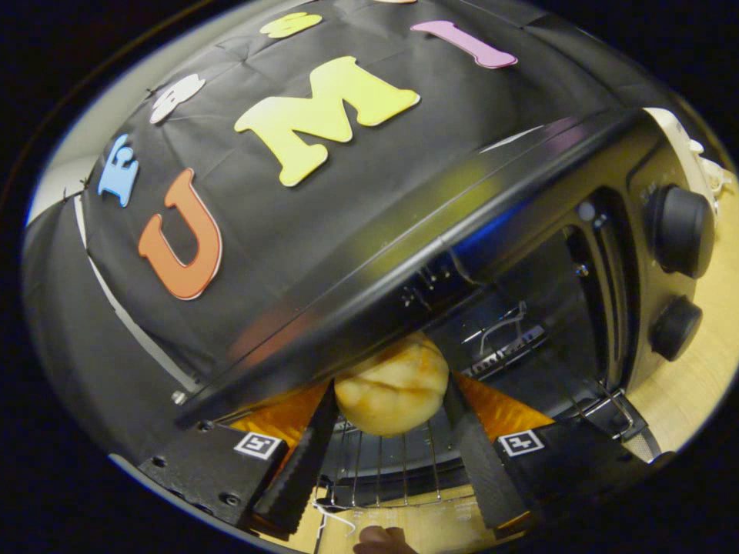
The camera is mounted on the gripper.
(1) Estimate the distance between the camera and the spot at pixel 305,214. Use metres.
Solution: 0.443
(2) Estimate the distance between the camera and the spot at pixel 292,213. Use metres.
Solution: 0.447
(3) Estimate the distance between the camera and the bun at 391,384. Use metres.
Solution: 0.112
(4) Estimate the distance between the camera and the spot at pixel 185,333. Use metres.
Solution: 0.545
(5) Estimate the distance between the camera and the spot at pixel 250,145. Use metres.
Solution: 0.442
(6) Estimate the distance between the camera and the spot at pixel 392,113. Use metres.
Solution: 0.383
